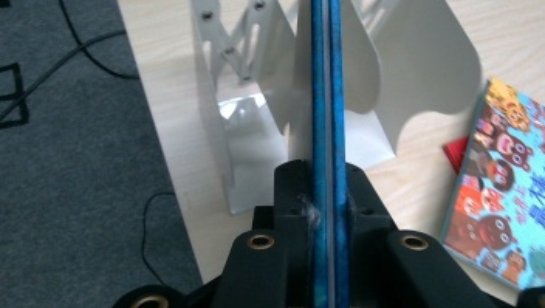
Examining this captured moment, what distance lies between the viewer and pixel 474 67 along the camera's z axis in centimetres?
28.5

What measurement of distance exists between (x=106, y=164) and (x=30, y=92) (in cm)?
32.2

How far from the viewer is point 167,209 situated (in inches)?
38.68

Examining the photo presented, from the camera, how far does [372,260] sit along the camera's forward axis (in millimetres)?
77

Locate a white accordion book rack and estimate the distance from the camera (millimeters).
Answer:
(390, 73), 392 millimeters

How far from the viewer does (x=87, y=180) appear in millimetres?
974

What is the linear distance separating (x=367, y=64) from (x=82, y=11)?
3.833ft

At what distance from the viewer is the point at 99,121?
1033mm

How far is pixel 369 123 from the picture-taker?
439 mm

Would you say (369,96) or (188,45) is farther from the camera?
(188,45)

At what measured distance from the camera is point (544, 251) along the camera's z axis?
0.379 metres

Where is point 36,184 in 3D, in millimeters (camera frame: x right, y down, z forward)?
(-653, 87, 950)

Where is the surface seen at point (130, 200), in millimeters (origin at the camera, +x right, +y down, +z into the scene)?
(-405, 134, 975)

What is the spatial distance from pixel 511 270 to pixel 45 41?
51.74 inches

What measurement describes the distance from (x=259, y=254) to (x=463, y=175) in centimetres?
40.6

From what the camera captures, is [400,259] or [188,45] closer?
[400,259]

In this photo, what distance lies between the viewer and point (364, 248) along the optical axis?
7.6 cm

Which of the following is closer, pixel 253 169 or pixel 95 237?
pixel 253 169
